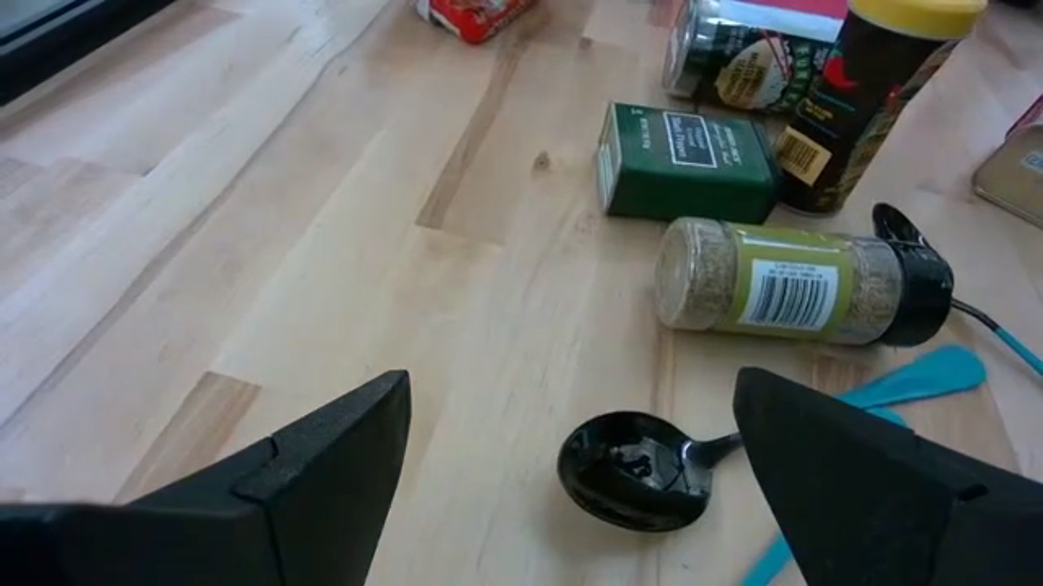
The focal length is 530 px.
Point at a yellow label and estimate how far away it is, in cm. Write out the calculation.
Position in the image: (805, 157)
Endpoints: (779, 142), (822, 171)
Size in pixels = √((822 − 779)² + (171 − 142)²) = 52 px
Physical size ≈ 2.6 cm
Depth = focal length × physical size ÷ size in pixels = 530 × 2.6 ÷ 52 = 26.5 cm
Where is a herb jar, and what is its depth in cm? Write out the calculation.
Position in the image: (752, 279)
Endpoints: (797, 338), (809, 233)
Size in pixels = √((809 − 797)² + (338 − 233)²) = 106 px
Physical size ≈ 4.1 cm
Depth = focal length × physical size ÷ size in pixels = 530 × 4.1 ÷ 106 = 20.5 cm
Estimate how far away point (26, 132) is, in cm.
26.1
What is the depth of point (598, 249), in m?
0.251
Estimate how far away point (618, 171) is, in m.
0.246
